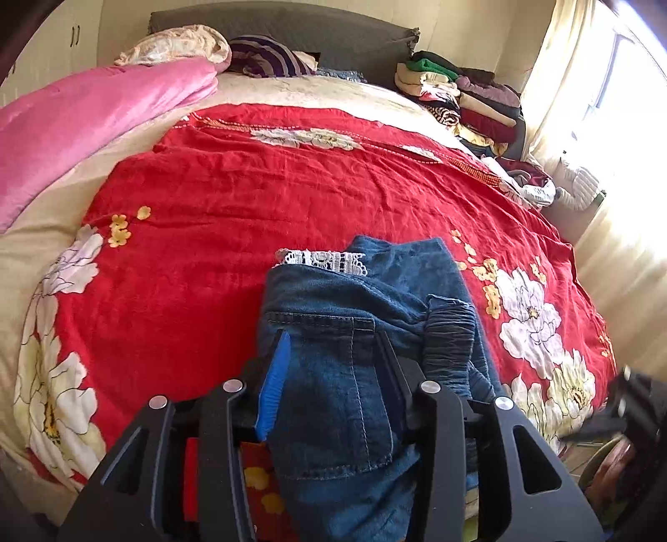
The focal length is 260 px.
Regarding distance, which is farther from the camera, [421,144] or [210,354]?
[421,144]

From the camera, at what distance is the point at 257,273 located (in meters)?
0.208

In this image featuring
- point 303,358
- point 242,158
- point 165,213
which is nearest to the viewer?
point 303,358

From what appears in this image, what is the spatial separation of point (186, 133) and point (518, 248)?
23.46 inches

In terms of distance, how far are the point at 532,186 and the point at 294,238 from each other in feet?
5.256

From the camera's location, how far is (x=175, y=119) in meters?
0.464

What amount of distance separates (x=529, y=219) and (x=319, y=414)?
55.2 cm

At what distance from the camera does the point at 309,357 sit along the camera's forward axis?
0.142 meters

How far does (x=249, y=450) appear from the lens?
12.4cm

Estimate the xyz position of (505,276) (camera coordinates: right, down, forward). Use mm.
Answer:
(230, 2, 284)

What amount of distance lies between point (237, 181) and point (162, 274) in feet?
0.470

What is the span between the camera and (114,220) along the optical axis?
0.666 ft

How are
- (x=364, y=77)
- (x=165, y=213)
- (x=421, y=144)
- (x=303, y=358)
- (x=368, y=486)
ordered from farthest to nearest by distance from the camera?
1. (x=364, y=77)
2. (x=421, y=144)
3. (x=165, y=213)
4. (x=303, y=358)
5. (x=368, y=486)

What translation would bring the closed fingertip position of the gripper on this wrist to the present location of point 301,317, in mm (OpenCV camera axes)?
(-18, -9, 21)

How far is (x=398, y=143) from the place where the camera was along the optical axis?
533 millimetres

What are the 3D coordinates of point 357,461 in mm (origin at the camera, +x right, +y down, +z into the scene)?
(13, 93, 103)

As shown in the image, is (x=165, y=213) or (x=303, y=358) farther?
(x=165, y=213)

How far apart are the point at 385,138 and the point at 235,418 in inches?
24.22

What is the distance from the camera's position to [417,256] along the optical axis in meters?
0.223

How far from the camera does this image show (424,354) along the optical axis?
5.54 inches

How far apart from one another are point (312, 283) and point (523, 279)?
31.5 cm

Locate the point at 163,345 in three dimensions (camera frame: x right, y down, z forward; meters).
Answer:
(-0.119, 0.050, 0.148)

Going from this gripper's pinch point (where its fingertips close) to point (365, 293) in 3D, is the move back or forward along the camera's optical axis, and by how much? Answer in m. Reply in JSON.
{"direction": "forward", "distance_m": 0.036}

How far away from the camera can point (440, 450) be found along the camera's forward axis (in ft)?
0.157

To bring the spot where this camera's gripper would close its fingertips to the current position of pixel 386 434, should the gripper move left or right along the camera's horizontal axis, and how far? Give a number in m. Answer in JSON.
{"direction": "right", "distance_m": 0.028}

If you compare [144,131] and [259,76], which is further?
[259,76]

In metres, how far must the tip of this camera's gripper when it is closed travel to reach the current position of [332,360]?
0.019
